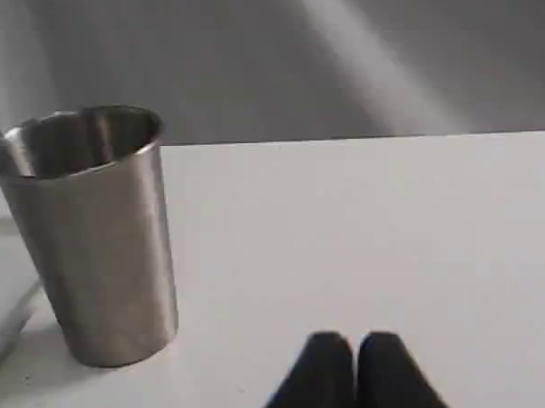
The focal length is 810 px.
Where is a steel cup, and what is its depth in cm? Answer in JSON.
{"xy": [92, 232], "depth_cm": 39.8}
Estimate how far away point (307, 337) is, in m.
0.455
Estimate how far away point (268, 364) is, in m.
0.436
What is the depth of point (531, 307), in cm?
46.7
